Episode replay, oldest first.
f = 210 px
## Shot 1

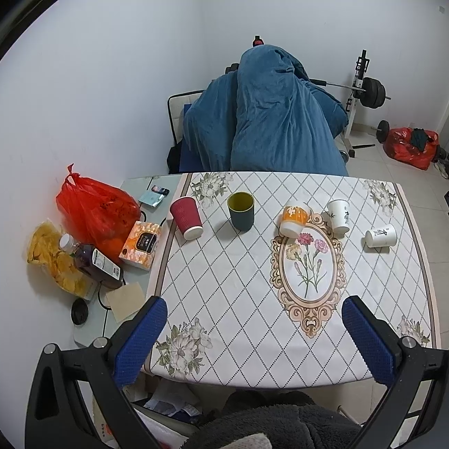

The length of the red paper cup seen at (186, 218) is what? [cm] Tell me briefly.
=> My estimate is 12.9 centimetres.
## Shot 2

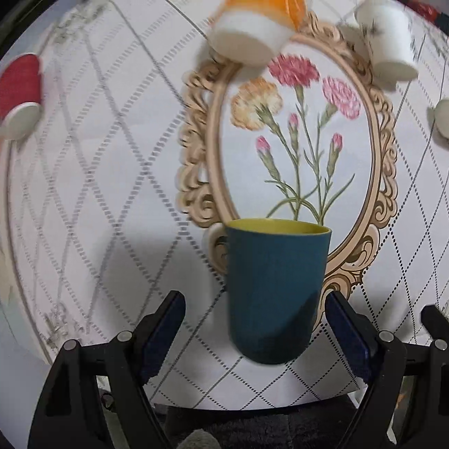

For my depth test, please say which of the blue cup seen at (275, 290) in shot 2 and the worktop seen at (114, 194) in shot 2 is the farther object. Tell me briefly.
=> That would be the worktop.
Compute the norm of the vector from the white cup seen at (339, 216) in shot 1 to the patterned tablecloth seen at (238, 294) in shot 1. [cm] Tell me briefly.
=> Looks like 35.4 centimetres.
